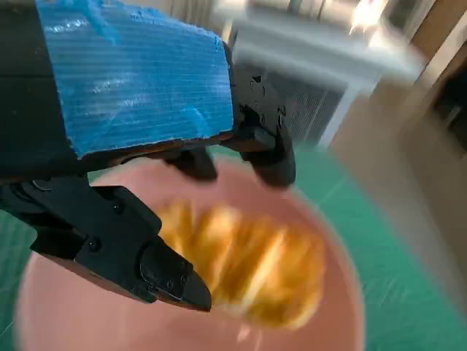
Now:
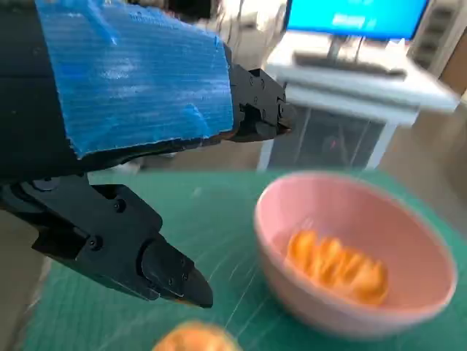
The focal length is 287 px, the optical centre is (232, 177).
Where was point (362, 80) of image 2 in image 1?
[323, 38]
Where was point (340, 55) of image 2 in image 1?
[303, 8]
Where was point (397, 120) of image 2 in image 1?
[357, 86]
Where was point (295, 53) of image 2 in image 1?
[250, 1]
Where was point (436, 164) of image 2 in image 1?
[395, 135]
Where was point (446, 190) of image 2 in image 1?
[401, 162]
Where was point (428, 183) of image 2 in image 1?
[385, 154]
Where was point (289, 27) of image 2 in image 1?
out of view
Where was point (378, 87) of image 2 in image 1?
[340, 48]
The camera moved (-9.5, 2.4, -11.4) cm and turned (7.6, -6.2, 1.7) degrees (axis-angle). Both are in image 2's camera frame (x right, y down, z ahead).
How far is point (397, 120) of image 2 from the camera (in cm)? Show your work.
Match in image 1: (357, 86)
Lens distortion: small
Corrected for the turn = (357, 86) rotated by (-7.6, 6.2, -1.7) degrees = (389, 119)
Parallax in x = 389 - 397 = -8 px, too small to triangulate
Estimated depth ~ 106.2 cm
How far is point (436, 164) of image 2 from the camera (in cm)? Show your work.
Match in image 1: (395, 135)
Lens distortion: small
Corrected for the turn = (395, 135) rotated by (-7.6, 6.2, -1.7) degrees = (436, 166)
Parallax in y = 166 - 164 = 2 px, too small to triangulate
Estimated depth ~ 235.1 cm
